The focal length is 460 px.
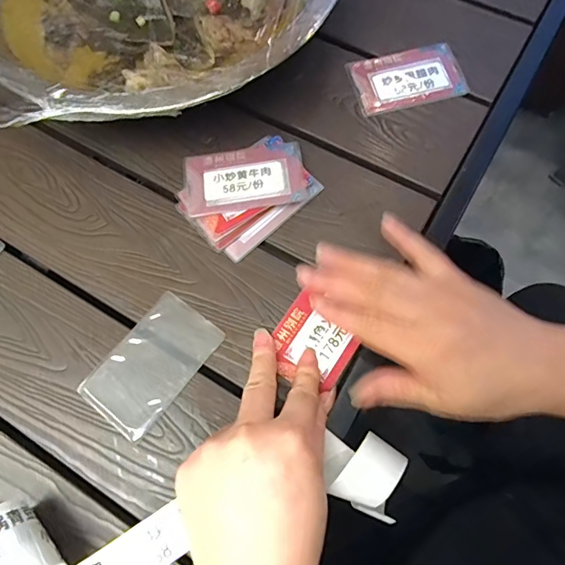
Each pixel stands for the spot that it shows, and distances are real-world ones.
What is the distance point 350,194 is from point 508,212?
103.5 cm

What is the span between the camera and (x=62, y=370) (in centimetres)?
32.0

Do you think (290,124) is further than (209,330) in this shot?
Yes

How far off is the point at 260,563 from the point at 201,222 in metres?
0.226

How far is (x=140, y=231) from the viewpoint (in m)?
0.354

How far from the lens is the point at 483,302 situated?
0.919ft

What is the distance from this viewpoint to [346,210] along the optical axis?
1.148 ft

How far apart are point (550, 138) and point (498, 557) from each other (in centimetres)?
138.0

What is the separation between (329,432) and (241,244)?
0.148 meters

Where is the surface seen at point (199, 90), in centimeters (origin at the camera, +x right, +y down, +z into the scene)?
(-5.6, -12.9, 30.8)

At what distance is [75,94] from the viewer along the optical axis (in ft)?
1.019

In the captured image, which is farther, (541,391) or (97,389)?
(97,389)

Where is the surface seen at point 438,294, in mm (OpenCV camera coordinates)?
(94, 7, 276)

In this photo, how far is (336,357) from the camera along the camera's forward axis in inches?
12.18

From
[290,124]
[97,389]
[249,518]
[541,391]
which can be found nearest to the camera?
[249,518]

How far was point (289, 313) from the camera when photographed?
32.3 cm

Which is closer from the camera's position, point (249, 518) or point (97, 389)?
point (249, 518)

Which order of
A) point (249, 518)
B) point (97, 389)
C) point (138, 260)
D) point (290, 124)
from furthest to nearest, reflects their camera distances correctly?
1. point (290, 124)
2. point (138, 260)
3. point (97, 389)
4. point (249, 518)

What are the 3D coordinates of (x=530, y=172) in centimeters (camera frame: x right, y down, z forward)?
(68.4, -30.4, 126.0)

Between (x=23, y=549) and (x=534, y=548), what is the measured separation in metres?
0.261

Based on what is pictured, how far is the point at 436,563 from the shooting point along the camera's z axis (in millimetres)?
263

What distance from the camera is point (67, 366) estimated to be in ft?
1.053

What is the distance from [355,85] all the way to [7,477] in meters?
0.391
